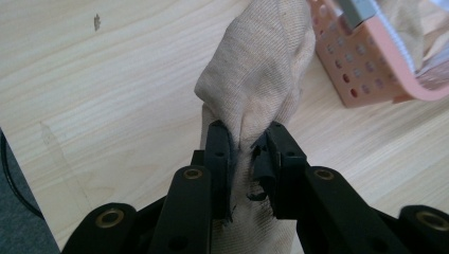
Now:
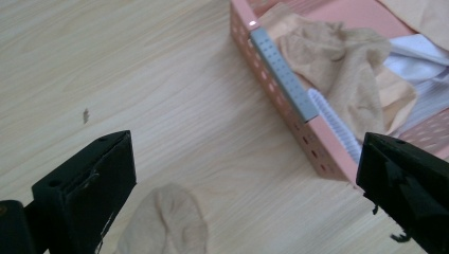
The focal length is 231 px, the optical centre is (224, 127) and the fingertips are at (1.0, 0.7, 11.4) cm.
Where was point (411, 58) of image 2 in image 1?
out of view
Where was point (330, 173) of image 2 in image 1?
[363, 96]
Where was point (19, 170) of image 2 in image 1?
[18, 77]
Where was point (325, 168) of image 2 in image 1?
[357, 92]
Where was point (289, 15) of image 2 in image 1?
out of view
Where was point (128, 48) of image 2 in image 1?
out of view
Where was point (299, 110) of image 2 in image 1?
[355, 8]
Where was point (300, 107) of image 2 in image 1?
[357, 5]
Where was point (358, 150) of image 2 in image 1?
[410, 64]
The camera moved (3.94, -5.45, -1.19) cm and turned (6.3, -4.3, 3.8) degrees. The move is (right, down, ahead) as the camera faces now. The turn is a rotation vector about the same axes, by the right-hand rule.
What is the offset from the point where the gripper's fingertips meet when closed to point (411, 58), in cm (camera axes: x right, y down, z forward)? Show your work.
In image 1: out of view, so can't triangulate
Depth ≈ 23.4 cm
Right of the camera ≈ 19.2 cm
Down from the camera ≈ -7.0 cm
Offset = (right, down, depth) - fingertips = (19.2, -7.0, 23.4) - (1.0, 0.7, 11.4) = (18.2, -7.7, 12.0) cm
Between the fingers? no
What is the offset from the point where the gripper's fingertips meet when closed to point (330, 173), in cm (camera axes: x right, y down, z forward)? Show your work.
In image 1: (363, 96)
Lens distortion: small
With the camera's turn undone = (363, 96) rotated by (-6.3, 4.3, -3.8) degrees = (384, 111)
Parallax in y = 111 - 173 = -62 px
Pixels from centre = 111 - 127 = -16 px
Depth = (focal length × move down - pixels from centre × move ahead) / parallax = (231 × (-5.45) - (-16) × (-1.19)) / (-62) = (-1258.95 - 19.04) / (-62) = -1277.99 / (-62) = 20.6 cm
Right of the camera = (x - centre x) × depth / focal length = (330 - 224) × 20.6 / 231 = 9.5 cm
Down from the camera = (y - centre y) × depth / focal length = (173 - 127) × 20.6 / 231 = 4.1 cm
Offset = (right, down, depth) - fingertips = (9.5, 4.1, 20.6) - (1.0, 0.7, 11.4) = (8.5, 3.4, 9.2) cm
Between the fingers? no
